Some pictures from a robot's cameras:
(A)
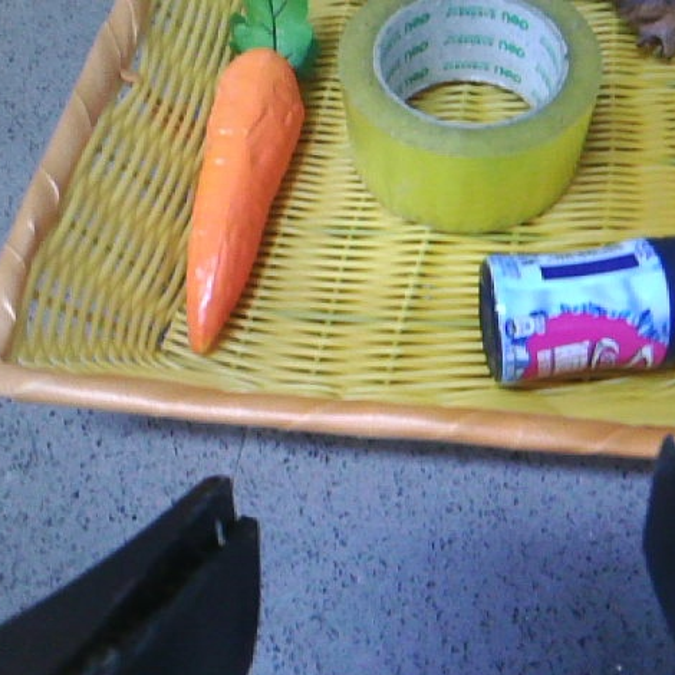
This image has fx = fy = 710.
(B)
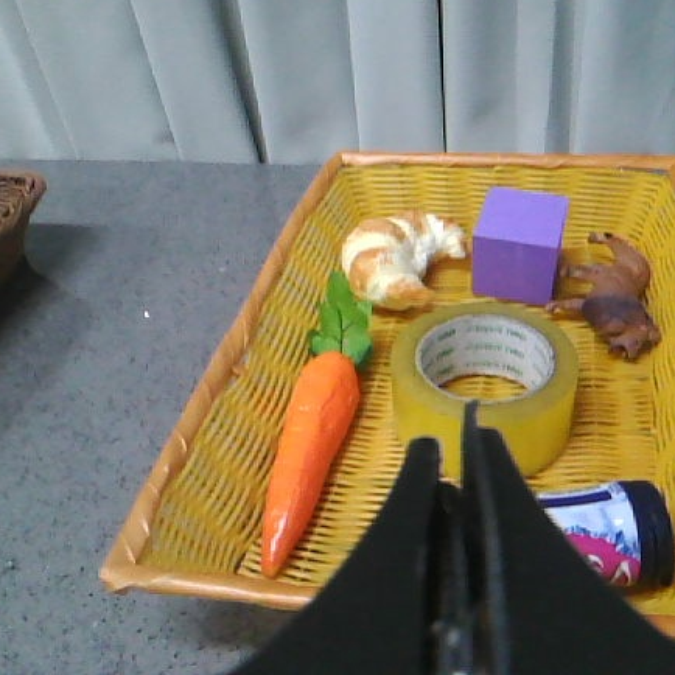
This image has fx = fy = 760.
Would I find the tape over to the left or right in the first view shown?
right
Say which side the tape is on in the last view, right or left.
right
